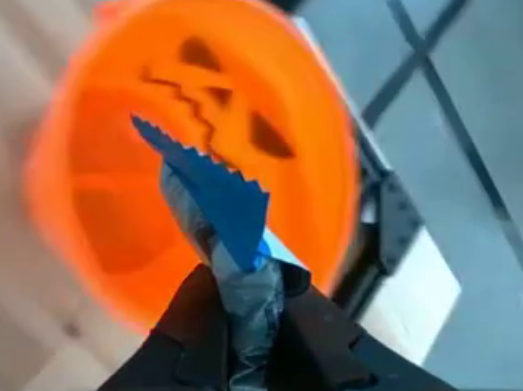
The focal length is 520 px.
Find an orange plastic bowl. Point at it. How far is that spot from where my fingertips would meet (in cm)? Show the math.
Where the fingertips would meet: pixel (253, 289), depth ≈ 10.9 cm
Orange plastic bowl: pixel (196, 58), depth ≈ 27.0 cm
Forward = object depth − fingertip depth = 27.0 − 10.9 = 16.1 cm
Right of the fingertips ≈ -1.4 cm
Down from the fingertips ≈ -9.2 cm
Total distance = √(forward² + right² + down²) = √(16.1² + (-1.4)² + (-9.2)²) = 18.6 cm
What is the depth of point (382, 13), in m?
1.893
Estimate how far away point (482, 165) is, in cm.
227.8
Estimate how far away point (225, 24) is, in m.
0.236
